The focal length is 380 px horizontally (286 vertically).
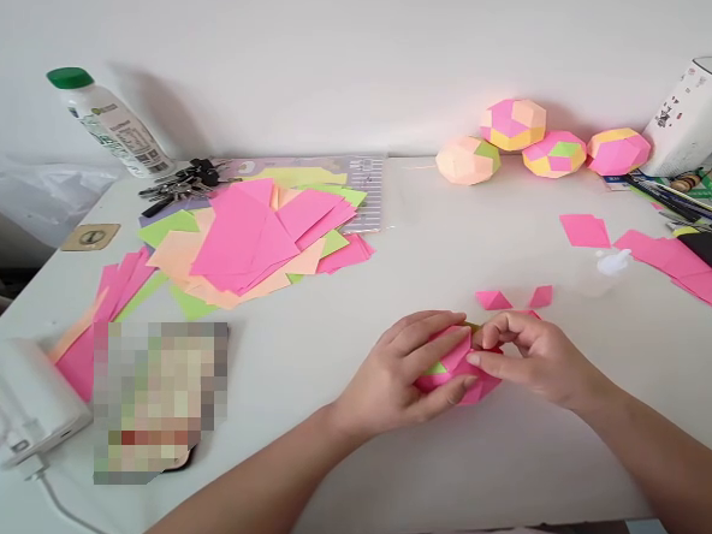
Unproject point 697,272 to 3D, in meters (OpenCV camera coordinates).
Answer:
(0.423, 0.013, 0.409)

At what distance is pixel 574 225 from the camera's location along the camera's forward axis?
482 mm

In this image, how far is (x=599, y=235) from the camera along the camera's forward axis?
1.525 ft

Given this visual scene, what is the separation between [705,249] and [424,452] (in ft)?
1.512

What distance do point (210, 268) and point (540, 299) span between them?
403 mm

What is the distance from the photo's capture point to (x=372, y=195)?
22.59 inches

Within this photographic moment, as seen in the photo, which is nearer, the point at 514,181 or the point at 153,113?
the point at 514,181

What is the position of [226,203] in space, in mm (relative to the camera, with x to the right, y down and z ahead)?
(-180, -125, 593)

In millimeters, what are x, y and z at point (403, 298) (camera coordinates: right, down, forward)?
(57, 48, 457)

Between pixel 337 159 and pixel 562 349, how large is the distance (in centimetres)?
51.3

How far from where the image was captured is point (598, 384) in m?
0.267

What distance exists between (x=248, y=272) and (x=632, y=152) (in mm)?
570

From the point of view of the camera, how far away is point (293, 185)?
598 millimetres

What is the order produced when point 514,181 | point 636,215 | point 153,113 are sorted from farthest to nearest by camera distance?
point 153,113 > point 514,181 > point 636,215

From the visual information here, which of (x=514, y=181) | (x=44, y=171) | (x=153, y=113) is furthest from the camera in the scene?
(x=44, y=171)

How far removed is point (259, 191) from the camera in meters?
0.601

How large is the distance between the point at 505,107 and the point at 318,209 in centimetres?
32.4

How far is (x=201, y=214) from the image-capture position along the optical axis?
0.586 meters

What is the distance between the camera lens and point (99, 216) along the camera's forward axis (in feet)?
2.067

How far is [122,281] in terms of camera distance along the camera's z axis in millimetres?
541

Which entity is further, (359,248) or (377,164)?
(377,164)

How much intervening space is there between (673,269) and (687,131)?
258mm
